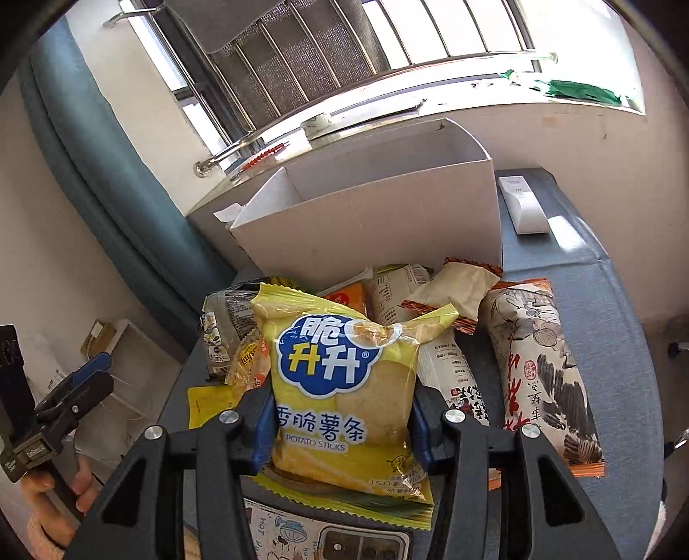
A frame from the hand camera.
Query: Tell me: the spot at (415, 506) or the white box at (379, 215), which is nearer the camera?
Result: spot at (415, 506)
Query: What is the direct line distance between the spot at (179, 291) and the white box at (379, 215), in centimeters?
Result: 69.8
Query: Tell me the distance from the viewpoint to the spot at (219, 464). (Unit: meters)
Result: 0.054
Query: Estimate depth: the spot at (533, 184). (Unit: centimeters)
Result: 30.3
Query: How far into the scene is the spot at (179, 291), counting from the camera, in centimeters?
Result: 69.0
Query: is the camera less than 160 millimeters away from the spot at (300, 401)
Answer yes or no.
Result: Yes
